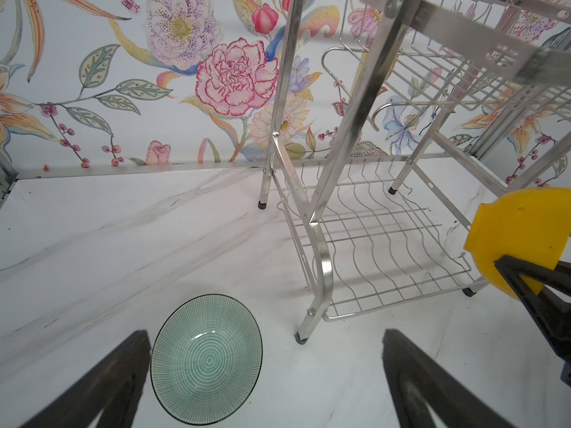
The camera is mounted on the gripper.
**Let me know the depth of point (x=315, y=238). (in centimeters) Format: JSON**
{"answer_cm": 24.9}

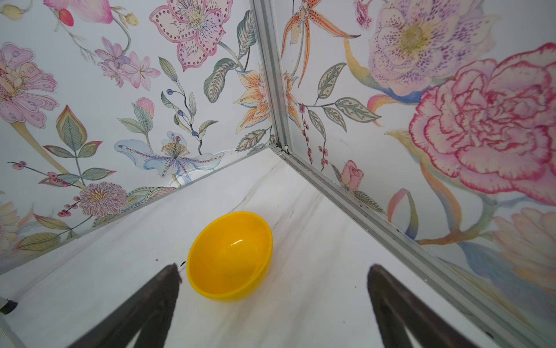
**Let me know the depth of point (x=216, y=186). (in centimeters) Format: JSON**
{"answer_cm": 45.4}

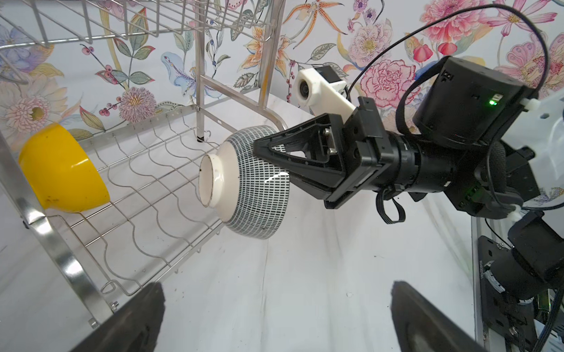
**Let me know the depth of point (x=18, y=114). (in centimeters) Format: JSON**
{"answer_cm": 38.7}

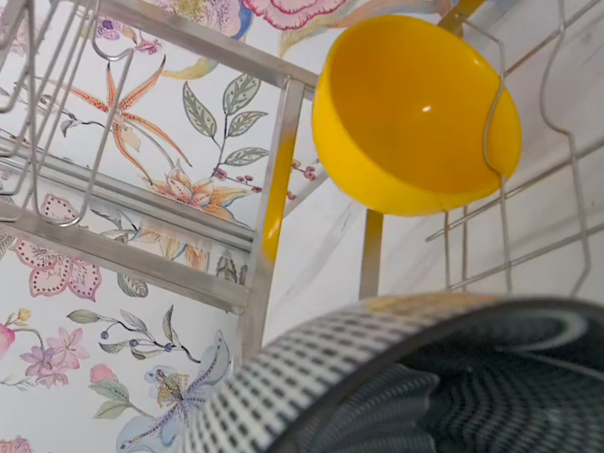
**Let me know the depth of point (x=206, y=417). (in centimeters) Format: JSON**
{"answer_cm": 7.7}

